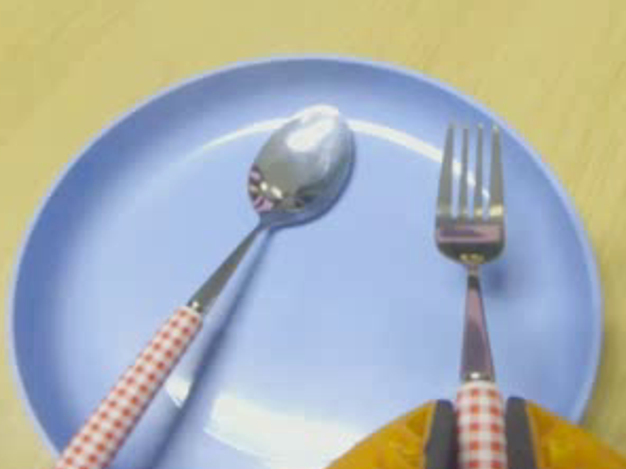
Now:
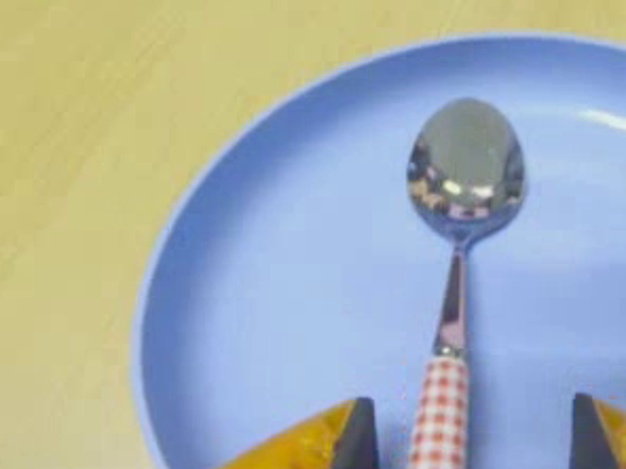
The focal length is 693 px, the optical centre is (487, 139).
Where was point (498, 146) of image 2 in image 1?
[321, 159]
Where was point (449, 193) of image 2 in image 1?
[263, 191]
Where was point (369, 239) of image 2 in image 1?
[202, 220]
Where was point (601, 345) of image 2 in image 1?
[342, 342]
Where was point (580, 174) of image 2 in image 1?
[393, 197]
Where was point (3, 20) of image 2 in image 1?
out of view
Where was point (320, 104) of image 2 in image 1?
[192, 105]
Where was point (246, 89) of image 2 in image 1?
[166, 69]
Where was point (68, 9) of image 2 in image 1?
out of view
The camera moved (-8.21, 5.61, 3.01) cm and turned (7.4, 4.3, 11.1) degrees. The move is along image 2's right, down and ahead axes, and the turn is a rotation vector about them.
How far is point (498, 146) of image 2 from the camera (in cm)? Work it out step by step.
Match in image 1: (321, 159)
Lens distortion: small
Without the rotation = (321, 159) rotated by (-7.4, -4.3, -11.1) degrees = (278, 288)
Disparity in x = 278 - 498 = -220 px
Pixels from centre = 278 - 487 = -209 px
Depth = (focal length * move right - pixels from centre * move ahead) / disparity = (693 * (-8.21) - (-209) * 3.01) / (-220) = (-5689.53 - (-629.09)) / (-220) = -5060.44 / (-220) = 23.0 cm
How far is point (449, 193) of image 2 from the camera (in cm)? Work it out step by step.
Match in image 1: (263, 191)
Lens distortion: too large to triangulate
Depth by eye: about 21.4 cm
